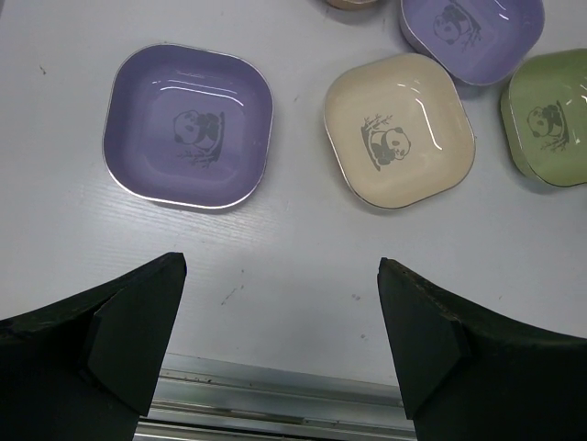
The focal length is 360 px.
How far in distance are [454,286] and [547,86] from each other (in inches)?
10.18

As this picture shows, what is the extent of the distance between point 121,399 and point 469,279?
0.37 meters

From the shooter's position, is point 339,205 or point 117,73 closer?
point 117,73

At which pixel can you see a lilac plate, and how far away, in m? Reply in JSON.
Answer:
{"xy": [188, 127], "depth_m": 0.349}

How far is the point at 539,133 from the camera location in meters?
0.41

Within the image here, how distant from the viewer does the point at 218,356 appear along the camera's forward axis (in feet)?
1.12

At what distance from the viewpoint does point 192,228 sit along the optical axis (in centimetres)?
34.6

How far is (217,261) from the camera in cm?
34.8

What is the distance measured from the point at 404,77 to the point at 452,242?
0.601 ft

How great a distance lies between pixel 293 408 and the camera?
14.13 inches

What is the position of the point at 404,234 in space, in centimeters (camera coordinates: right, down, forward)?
(11.6, 1.1, 37.7)

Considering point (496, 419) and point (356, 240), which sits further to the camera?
point (356, 240)

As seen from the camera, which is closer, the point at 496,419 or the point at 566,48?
the point at 496,419

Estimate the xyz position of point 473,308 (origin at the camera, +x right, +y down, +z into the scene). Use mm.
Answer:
(46, 21, 91)

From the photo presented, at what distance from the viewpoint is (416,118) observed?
1.270 ft

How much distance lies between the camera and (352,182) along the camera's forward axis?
1.219 feet

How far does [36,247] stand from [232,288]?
0.596ft

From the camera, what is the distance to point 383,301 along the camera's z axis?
0.14 meters

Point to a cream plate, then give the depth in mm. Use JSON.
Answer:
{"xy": [399, 129], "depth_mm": 383}

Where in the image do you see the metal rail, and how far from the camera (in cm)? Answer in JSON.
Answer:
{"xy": [275, 390], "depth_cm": 35.5}
